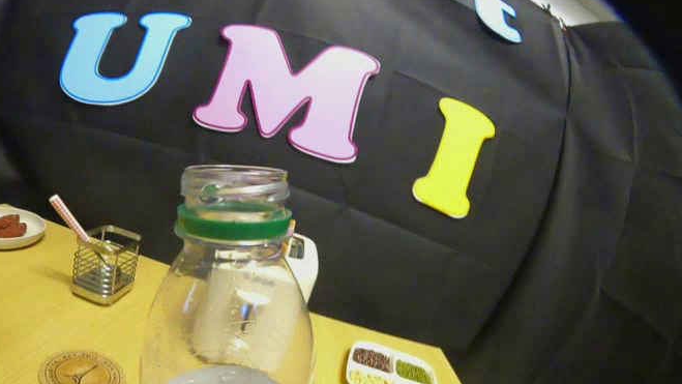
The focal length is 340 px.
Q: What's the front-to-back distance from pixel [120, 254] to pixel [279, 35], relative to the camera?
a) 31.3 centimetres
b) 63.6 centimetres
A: a
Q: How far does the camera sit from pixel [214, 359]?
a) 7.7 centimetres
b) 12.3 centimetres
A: a
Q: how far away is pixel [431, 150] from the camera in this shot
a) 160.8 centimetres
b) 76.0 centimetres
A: b
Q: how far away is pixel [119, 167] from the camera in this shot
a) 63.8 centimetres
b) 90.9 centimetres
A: a
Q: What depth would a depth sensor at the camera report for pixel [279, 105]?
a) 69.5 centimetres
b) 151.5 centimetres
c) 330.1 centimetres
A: a
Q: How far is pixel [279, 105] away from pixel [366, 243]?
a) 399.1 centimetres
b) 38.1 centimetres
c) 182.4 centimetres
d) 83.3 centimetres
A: b
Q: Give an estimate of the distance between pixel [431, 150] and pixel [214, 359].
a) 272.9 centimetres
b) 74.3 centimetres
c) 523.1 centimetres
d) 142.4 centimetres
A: b
